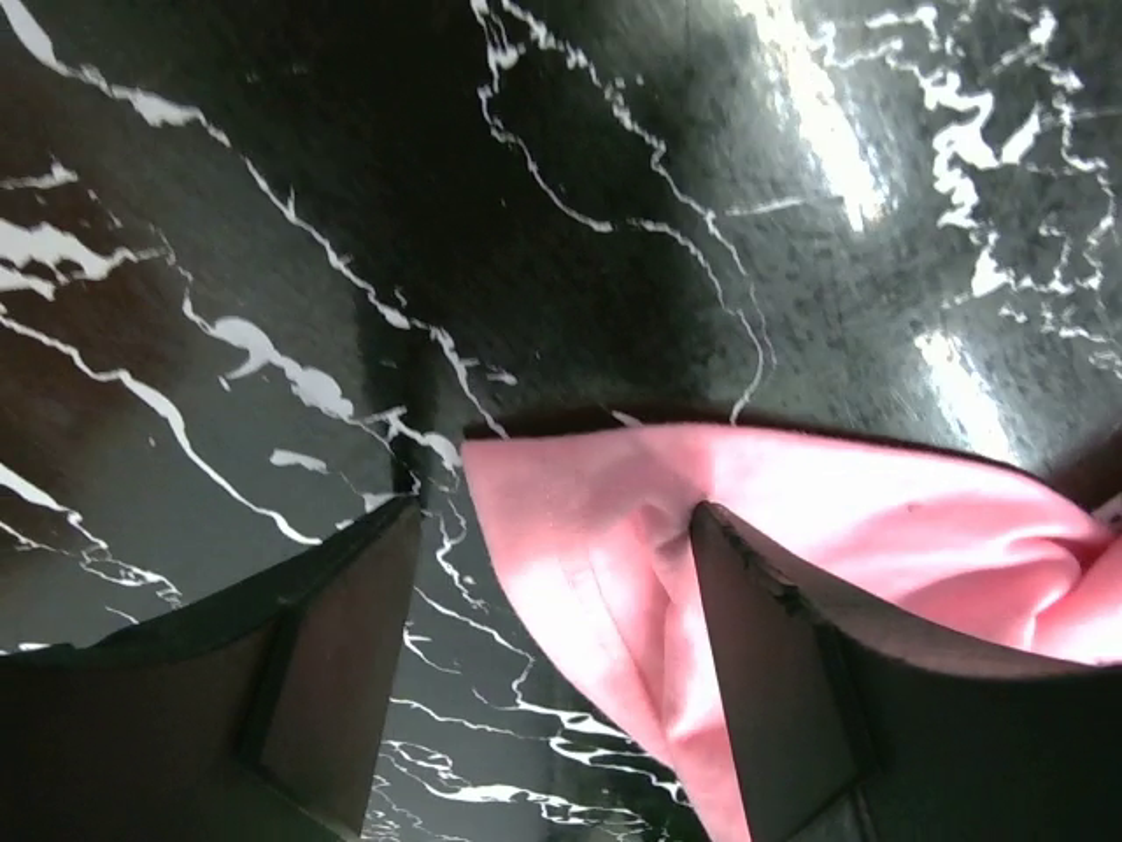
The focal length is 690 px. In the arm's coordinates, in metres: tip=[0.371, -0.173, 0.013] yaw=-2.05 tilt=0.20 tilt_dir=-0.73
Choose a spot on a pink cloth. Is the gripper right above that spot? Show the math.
Pink cloth: pixel (965, 542)
Where the gripper would land: (554, 516)
Error right in the picture: about 0.094 m
Error up in the picture: about -0.009 m
Picture right, in the arm's axes = (cos(yaw), sin(yaw)) = (cos(-2.05), sin(-2.05)) = (-0.461, -0.887)
Picture up, in the arm's axes = (-sin(yaw), cos(yaw)) = (0.887, -0.461)
Move = error right * picture right + error up * picture up = 0.094 * (-0.461, -0.887) + (-0.009) * (0.887, -0.461) = (-0.051, -0.079) m
Goal = tip + move = (0.371, -0.173) + (-0.051, -0.079) = (0.320, -0.252) m
Length of the move = sqrt((-0.051)^2 + (-0.079)^2) = 0.094 m
Lined up (within 0.02 m)? 0.094 >= 0.02, so no
